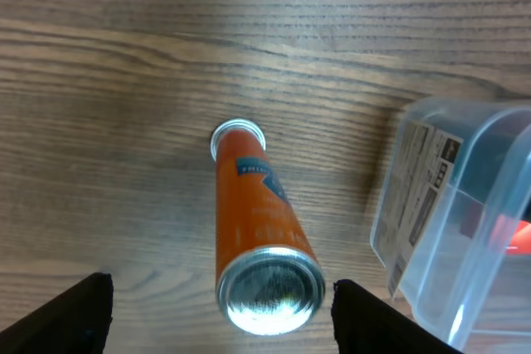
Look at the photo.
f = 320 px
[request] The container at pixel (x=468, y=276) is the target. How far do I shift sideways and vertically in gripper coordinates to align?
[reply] right: 102 millimeters / down: 21 millimeters
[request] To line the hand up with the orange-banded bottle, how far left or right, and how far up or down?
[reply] right: 13 millimeters / up: 16 millimeters
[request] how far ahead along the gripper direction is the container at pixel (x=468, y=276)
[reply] 28 millimeters
